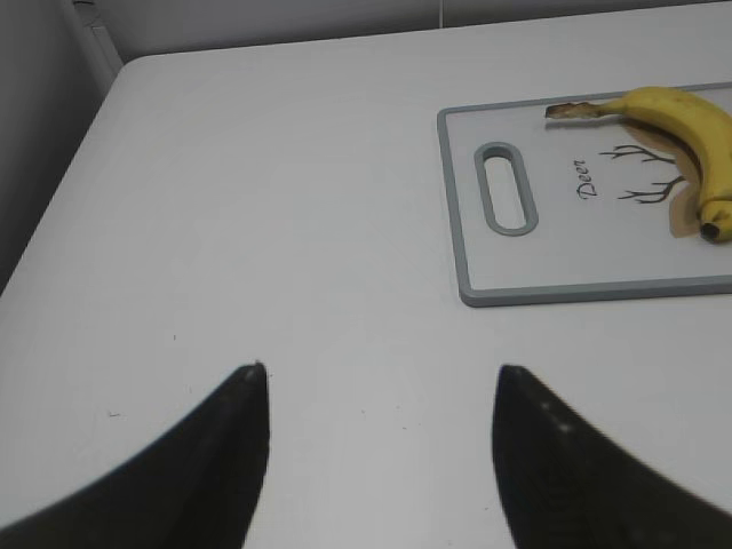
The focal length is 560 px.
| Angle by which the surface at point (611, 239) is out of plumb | 89 deg |
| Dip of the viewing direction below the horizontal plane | 51 deg |
